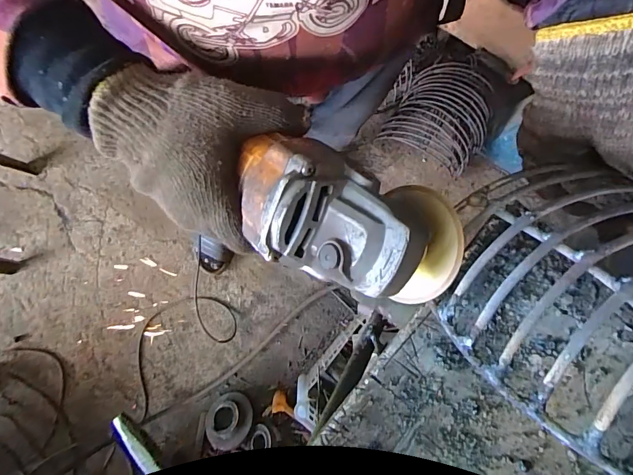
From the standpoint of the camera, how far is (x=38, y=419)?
107.8cm

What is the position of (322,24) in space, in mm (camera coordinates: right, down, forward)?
(3, -126, 233)

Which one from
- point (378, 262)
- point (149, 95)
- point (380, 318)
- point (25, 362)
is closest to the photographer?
point (378, 262)

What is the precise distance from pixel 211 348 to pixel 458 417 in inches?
37.74

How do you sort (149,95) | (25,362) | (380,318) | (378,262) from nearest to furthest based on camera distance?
1. (378,262)
2. (149,95)
3. (380,318)
4. (25,362)

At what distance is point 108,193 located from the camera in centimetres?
115.8

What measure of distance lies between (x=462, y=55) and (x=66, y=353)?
1398 mm

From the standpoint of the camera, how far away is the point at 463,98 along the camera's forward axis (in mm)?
1070

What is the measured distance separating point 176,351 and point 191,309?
121 mm

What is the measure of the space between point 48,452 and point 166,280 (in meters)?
0.550

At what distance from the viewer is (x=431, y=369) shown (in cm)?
24.4

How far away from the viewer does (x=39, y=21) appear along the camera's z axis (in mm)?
221

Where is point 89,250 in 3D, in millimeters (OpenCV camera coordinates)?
(-652, 37, 1134)

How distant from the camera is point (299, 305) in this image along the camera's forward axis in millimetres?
1127

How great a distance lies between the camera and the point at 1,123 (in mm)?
1185

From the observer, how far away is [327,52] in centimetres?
26.2

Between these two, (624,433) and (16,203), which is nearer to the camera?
(624,433)

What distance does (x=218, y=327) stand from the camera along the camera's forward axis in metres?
1.105

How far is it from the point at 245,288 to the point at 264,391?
288 millimetres

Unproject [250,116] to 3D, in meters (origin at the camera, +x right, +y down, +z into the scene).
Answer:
(-0.041, -0.075, 0.243)

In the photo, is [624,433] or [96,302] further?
[96,302]

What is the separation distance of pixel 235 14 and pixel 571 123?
21.2cm

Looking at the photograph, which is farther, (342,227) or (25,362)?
(25,362)
